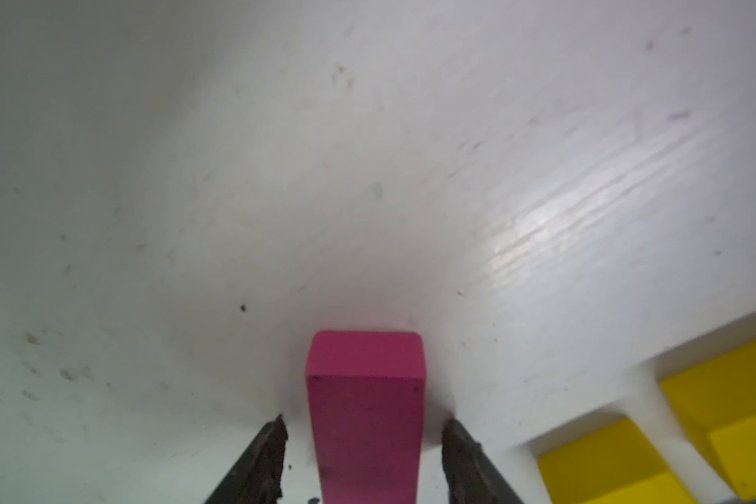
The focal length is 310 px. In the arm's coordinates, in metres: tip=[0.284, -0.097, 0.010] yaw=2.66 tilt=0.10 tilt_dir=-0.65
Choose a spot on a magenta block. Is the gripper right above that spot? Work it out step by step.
Magenta block: pixel (365, 363)
Going straight down, the gripper lands at: (364, 436)
Offset right in the image ≈ 0.001 m
Offset up in the image ≈ 0.034 m
Image right, in the arm's axes = (cos(yaw), sin(yaw)) = (cos(2.66), sin(2.66)) = (-0.886, 0.463)
Image up, in the arm's axes = (-sin(yaw), cos(yaw)) = (-0.463, -0.886)
Move = offset right × image right + offset up × image up = 0.001 × (-0.886, 0.463) + 0.034 × (-0.463, -0.886) = (-0.017, -0.030) m
Target = tip + move = (0.284, -0.097) + (-0.017, -0.030) = (0.267, -0.127) m
Distance to move = √((-0.017)² + (-0.030)²) = 0.034 m
Lined up (within 0.02 m)? 0.034 ≥ 0.02, so no
